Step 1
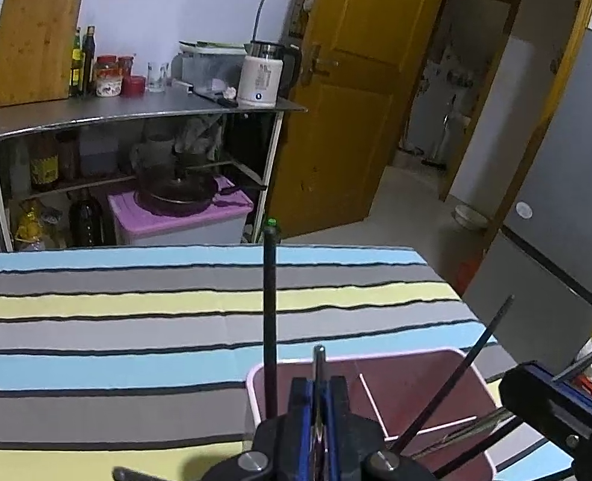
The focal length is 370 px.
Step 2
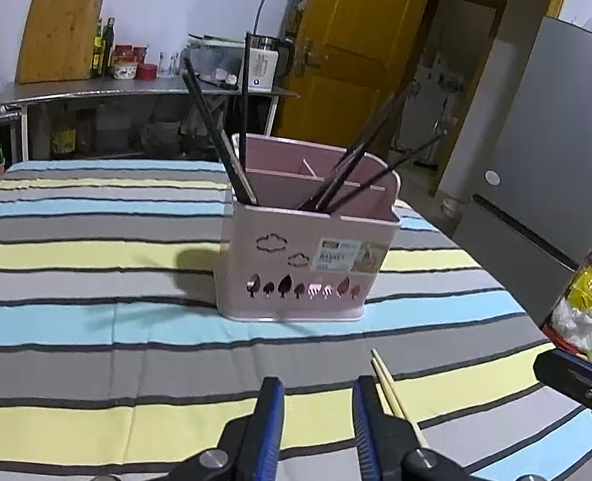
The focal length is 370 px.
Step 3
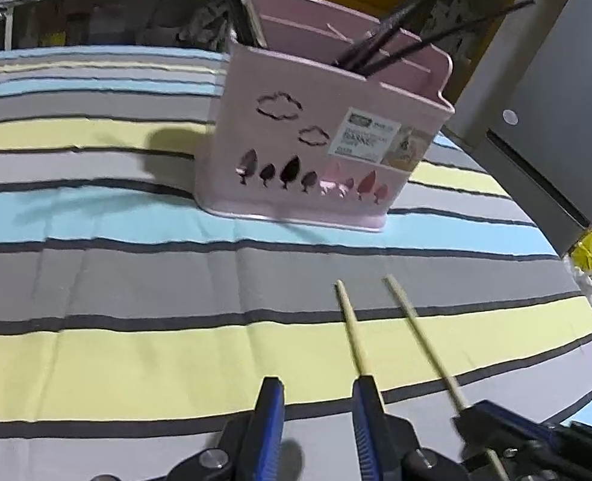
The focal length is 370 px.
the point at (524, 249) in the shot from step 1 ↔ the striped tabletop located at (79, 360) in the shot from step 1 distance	121 cm
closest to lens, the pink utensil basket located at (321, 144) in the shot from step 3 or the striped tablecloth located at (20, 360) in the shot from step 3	The striped tablecloth
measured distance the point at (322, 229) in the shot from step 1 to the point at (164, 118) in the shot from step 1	105 cm
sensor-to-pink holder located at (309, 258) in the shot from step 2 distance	31 cm
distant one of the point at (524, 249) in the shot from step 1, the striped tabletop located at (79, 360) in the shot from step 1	The point at (524, 249) in the shot from step 1
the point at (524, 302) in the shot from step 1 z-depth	105 cm
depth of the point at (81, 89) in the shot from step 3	30 cm
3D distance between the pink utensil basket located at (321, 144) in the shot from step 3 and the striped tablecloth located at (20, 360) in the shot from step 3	20 cm
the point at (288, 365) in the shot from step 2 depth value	28 cm
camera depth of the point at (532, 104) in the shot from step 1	224 cm
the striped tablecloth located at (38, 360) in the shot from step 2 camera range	22 cm
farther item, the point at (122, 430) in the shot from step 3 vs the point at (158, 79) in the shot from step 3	The point at (158, 79) in the shot from step 3
